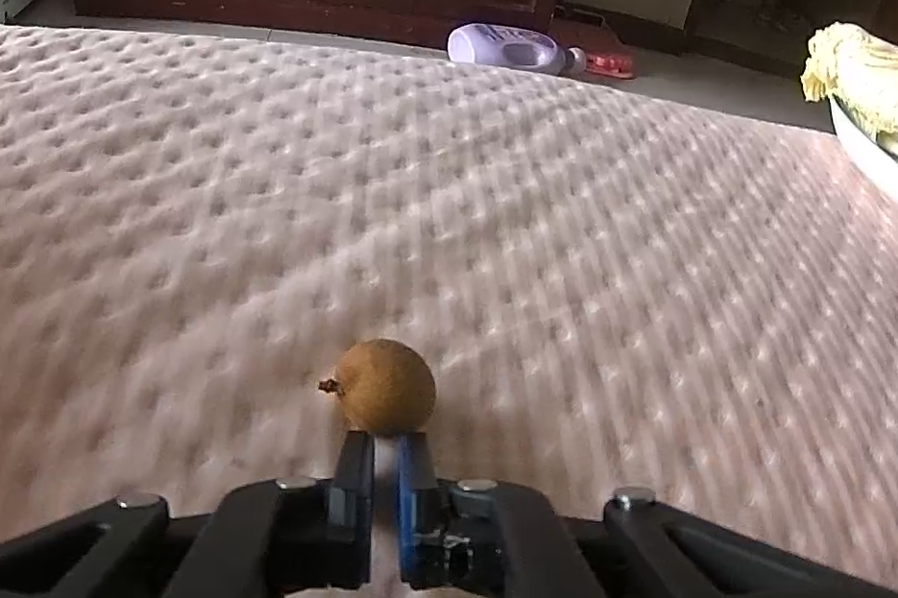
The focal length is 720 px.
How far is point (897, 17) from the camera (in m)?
2.040
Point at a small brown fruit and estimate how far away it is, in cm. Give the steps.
Position in the image: (384, 384)
Endpoints: (349, 350), (422, 428)
Size in pixels = sqrt((422 - 349)^2 + (428 - 350)^2) = 107 px
Real size: about 2.4 cm
Depth = focal length * real size / size in pixels = 720 * 2.4 / 107 = 16.1 cm
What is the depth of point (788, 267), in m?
0.276
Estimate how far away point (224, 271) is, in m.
0.221
